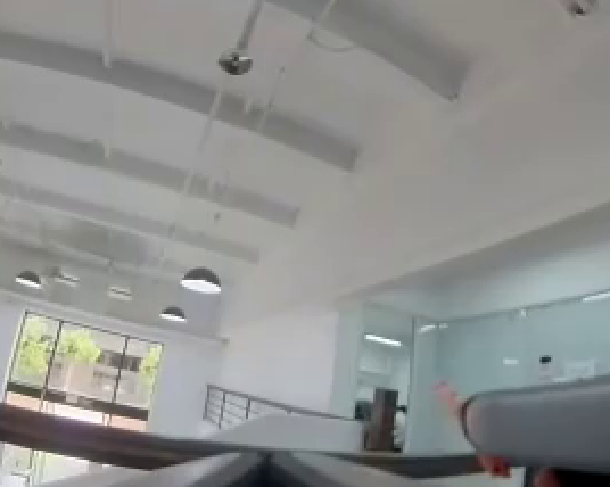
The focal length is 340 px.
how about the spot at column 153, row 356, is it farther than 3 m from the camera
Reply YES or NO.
YES
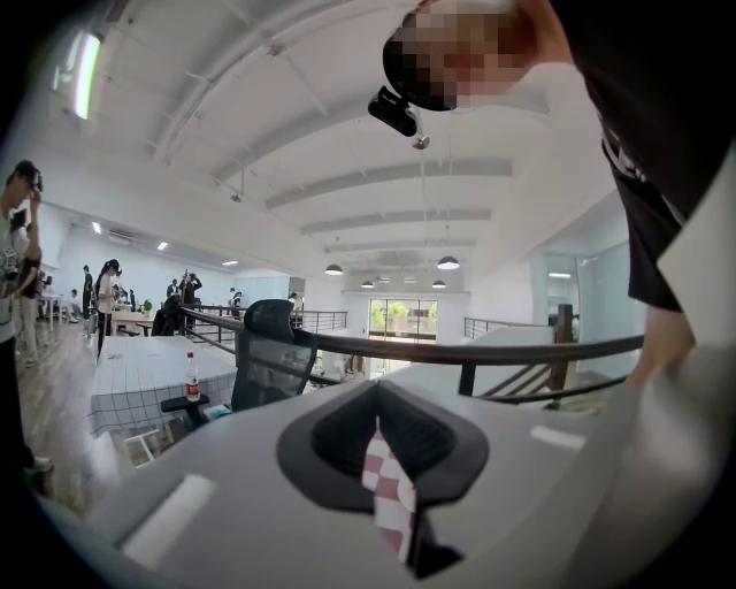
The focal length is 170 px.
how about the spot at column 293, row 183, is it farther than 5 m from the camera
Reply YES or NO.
NO
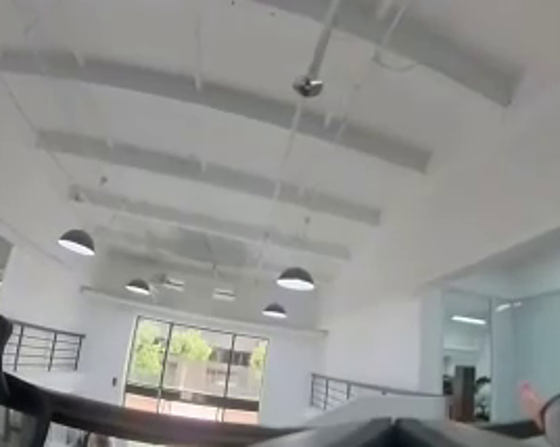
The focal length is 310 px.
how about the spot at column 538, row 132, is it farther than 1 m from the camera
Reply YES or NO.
YES
